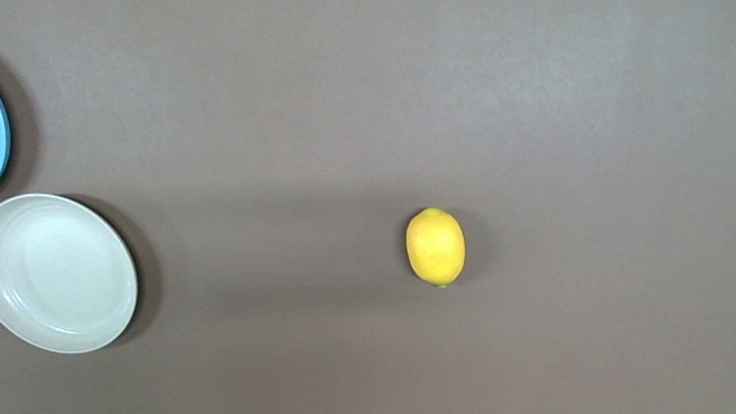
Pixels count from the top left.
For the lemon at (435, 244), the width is 0.06 metres.
